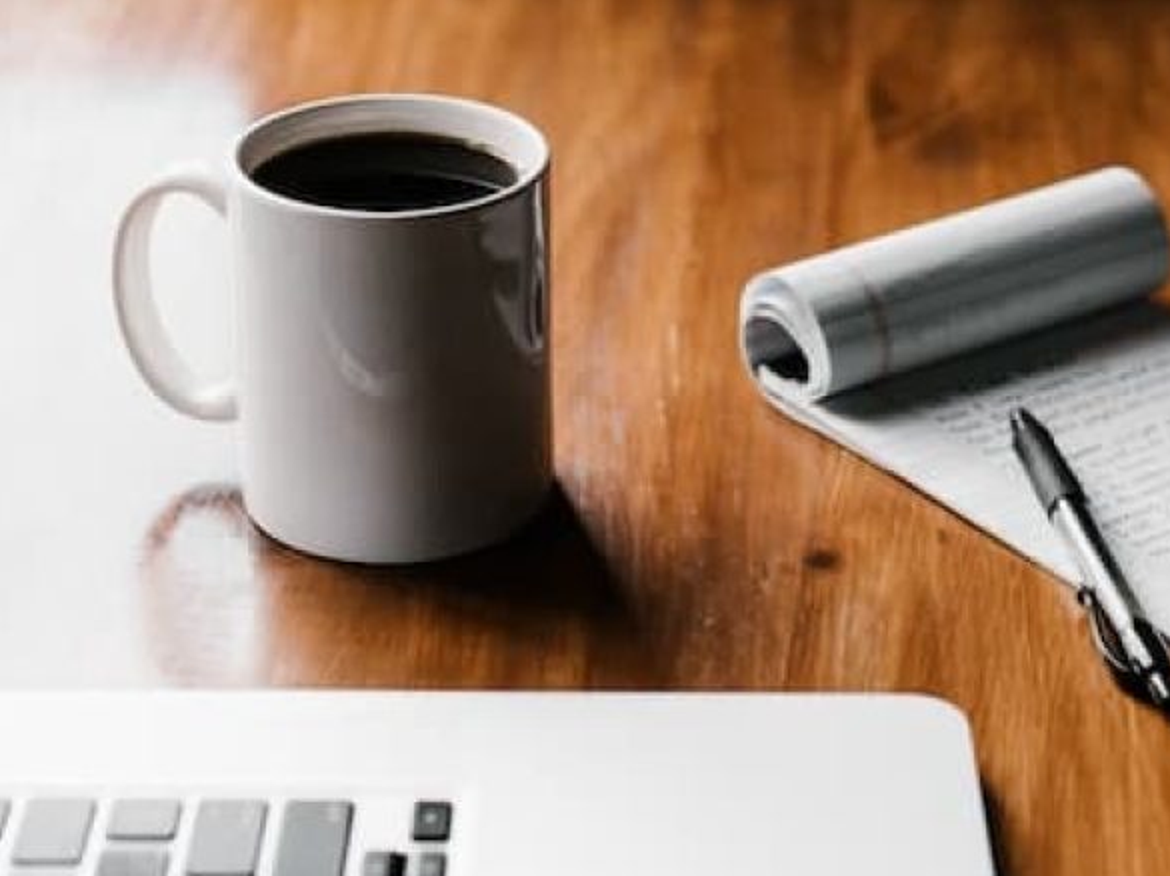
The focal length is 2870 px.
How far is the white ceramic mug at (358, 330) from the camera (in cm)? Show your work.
Opposite edges: (352, 94), (352, 564)
Real size ~ 13.2 cm
Size in the image = 564 - 94 = 470 px
Depth = focal length * real size / size in the image = 2870 * 13.2 / 470 = 80.6 cm
